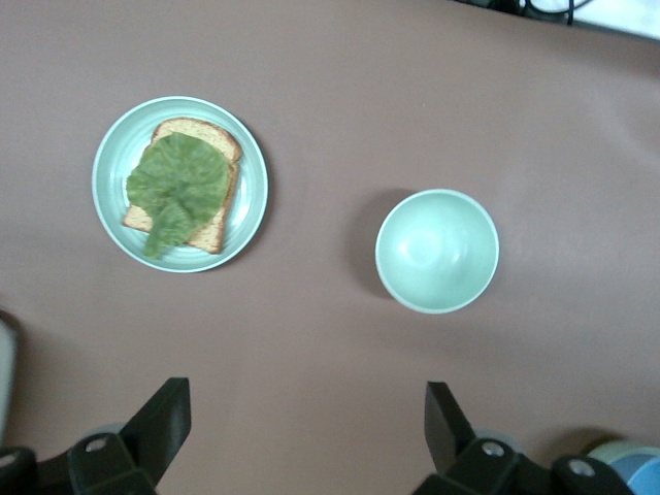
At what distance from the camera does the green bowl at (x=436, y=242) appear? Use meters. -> 0.476 m
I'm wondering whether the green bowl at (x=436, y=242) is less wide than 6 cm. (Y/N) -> N
